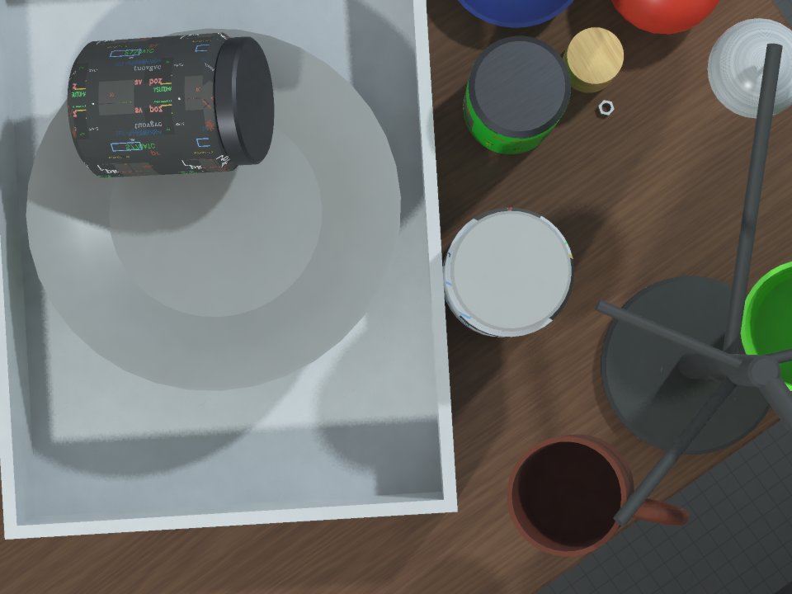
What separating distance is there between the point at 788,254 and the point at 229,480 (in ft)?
1.38

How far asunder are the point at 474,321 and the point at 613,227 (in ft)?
0.59

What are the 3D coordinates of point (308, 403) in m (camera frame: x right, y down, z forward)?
(-0.061, 0.074, 1.411)

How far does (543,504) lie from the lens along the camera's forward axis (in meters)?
1.28

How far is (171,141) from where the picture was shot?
1.27 meters

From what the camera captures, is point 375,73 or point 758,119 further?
point 375,73

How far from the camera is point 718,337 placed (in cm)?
140.0

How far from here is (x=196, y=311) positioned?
4.420 ft

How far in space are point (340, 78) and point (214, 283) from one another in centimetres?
16.2

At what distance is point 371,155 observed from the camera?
1.36 meters

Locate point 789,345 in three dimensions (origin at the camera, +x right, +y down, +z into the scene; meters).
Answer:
(0.262, 0.032, 1.351)

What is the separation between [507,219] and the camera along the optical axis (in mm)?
1267

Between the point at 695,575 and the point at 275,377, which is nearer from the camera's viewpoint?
the point at 275,377

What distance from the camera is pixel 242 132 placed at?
127.0cm

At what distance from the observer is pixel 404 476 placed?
1.41m

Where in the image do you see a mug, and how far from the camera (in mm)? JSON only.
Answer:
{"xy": [576, 495], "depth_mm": 1280}

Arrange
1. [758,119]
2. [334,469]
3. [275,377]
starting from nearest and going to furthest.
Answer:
1. [758,119]
2. [275,377]
3. [334,469]

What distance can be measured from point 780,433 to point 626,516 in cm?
123.8

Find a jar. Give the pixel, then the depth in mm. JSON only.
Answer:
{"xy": [171, 105], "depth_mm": 1266}
